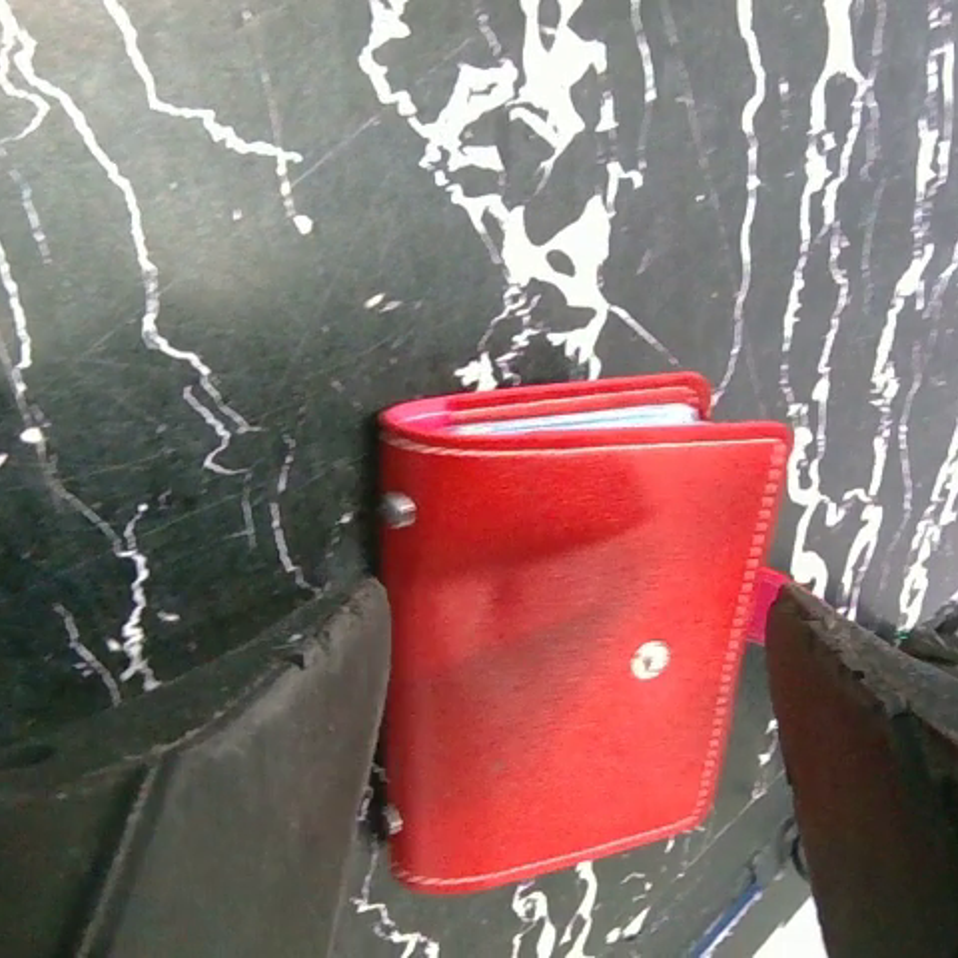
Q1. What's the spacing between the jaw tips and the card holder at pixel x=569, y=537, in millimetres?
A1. Approximately 14mm.

